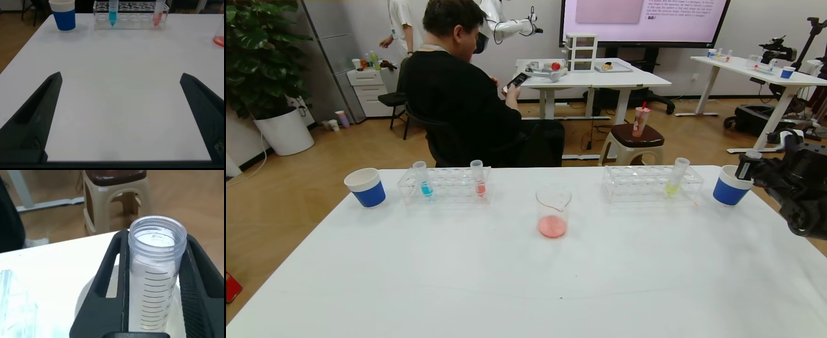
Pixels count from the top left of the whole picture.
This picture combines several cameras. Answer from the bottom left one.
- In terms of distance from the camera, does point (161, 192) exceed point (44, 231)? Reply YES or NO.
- YES
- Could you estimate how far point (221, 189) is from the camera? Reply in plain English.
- Along the camera's viewing axis, point (221, 189) is 1.61 m out.
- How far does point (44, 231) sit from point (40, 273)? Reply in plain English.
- A straight line from point (40, 273) to point (44, 231) would be 1.19 m long.
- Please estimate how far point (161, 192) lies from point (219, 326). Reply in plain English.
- The segment joining point (161, 192) and point (219, 326) has a length of 1.67 m.
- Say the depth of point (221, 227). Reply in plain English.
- The distance from the camera to point (221, 227) comes out to 1.30 m.
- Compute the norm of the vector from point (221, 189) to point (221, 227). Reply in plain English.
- distance from point (221, 189) to point (221, 227) is roughly 0.53 m
